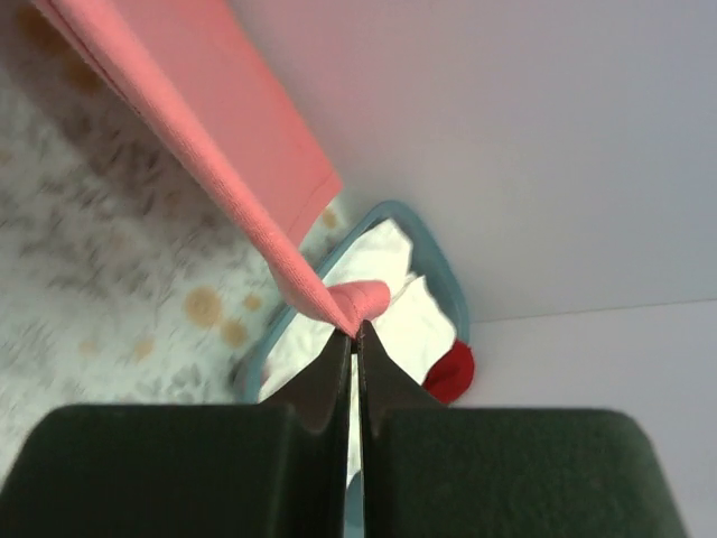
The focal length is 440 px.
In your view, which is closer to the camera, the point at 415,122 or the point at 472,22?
the point at 472,22

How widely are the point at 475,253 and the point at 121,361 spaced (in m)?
0.42

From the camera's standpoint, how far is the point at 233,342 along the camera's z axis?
43.6cm

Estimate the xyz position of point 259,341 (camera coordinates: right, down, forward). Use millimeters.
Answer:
(-104, 70, 458)

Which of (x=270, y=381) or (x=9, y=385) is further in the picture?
(x=270, y=381)

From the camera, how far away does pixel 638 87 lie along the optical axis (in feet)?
1.27

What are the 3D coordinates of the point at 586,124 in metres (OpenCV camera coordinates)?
(0.221, -0.145, 0.424)

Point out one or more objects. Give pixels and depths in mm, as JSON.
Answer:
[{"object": "teal plastic basket", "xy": [443, 280], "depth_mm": 613}]

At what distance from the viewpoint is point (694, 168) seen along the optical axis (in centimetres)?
40.6

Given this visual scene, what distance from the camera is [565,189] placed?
0.47 meters

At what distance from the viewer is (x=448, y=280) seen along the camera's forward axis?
615 millimetres

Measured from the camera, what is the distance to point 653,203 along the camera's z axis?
0.44 meters

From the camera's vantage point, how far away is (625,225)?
46.5 cm

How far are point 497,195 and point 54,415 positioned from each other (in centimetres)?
52.5

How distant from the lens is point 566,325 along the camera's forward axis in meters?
0.55

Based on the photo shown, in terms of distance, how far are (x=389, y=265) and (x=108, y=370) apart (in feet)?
1.04

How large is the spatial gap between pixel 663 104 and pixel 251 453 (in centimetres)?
48.0

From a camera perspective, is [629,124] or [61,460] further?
[629,124]
